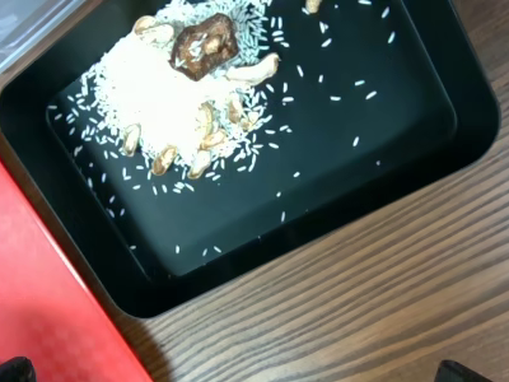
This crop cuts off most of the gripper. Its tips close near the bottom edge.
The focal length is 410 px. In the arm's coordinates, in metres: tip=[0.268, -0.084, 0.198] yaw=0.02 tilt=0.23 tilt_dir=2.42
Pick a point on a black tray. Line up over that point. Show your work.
Black tray: pixel (425, 126)
Going straight down, the gripper lands at: (286, 200)
Error right in the image ~ 0.085 m
Error up in the image ~ 0.052 m
Image right, in the arm's axes = (cos(yaw), sin(yaw)) = (cos(0.02), sin(0.02)) = (1.000, 0.020)
Image up, in the arm's axes = (-sin(yaw), cos(yaw)) = (-0.020, 1.000)
Move = error right * image right + error up * image up = 0.085 * (1.000, 0.020) + 0.052 * (-0.020, 1.000) = (0.084, 0.054) m
New position = tip + move = (0.268, -0.084) + (0.084, 0.054) = (0.352, -0.030) m
Length of the move = sqrt(0.084**2 + 0.054**2) = 0.100 m
Already lined up (within 0.02 m)? 0.100 >= 0.02, so no
